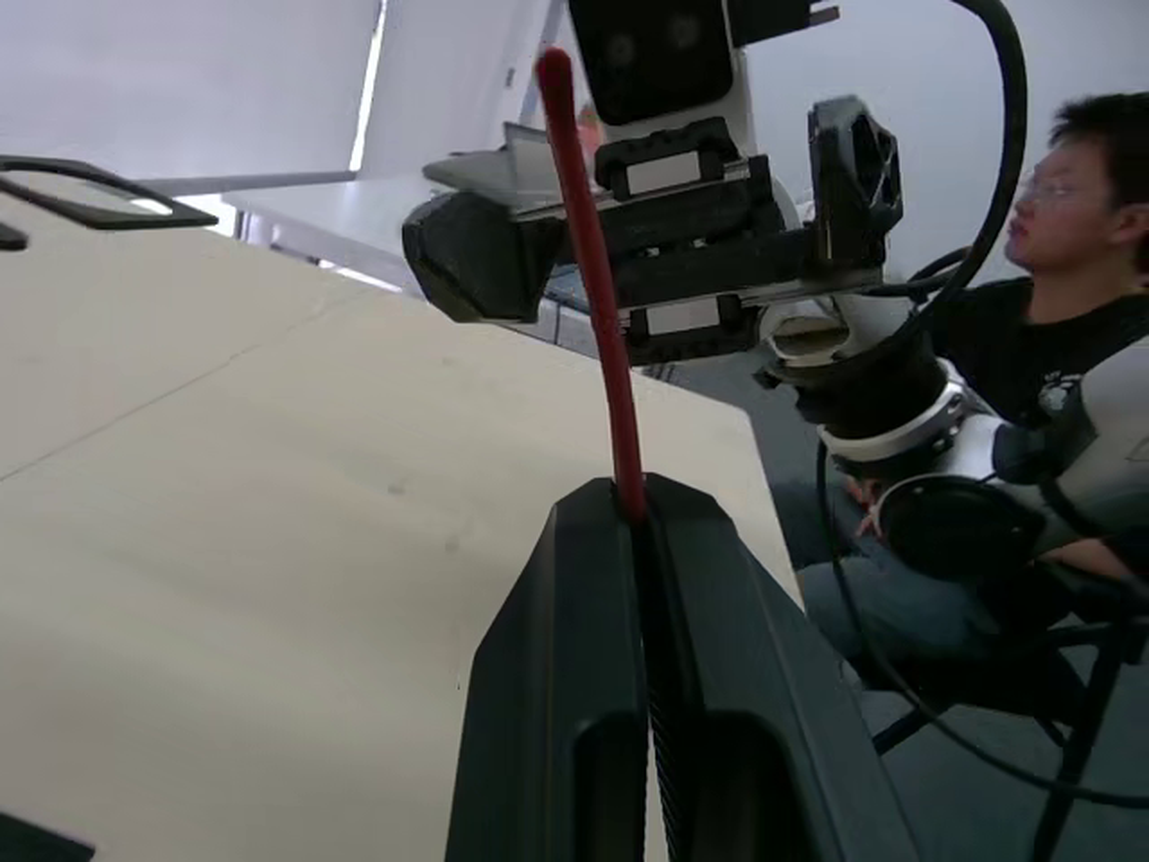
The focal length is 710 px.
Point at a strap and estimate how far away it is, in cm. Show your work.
Pixel: (593, 270)
Endpoints: (549, 47), (640, 518)
Span in pixels = √((640 − 549)² + (518 − 47)²) = 480 px
Real span ≈ 5.0 cm
Depth = focal length × real span / span in pixels = 710 × 5.0 / 480 = 7.4 cm
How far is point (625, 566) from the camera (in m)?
0.071
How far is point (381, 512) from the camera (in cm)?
37.6
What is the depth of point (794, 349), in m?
0.289
